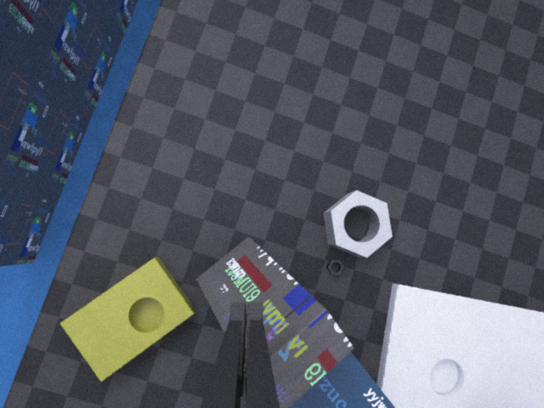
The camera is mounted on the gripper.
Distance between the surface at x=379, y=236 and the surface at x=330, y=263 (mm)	37
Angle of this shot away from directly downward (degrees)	9
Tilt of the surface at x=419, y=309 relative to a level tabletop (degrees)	0
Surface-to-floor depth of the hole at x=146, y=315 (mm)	10
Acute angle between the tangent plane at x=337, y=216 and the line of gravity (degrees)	89
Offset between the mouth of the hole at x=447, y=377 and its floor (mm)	8
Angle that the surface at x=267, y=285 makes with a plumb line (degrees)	23
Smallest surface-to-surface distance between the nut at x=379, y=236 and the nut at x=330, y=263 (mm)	7
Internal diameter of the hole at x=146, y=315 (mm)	21
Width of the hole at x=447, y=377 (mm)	25
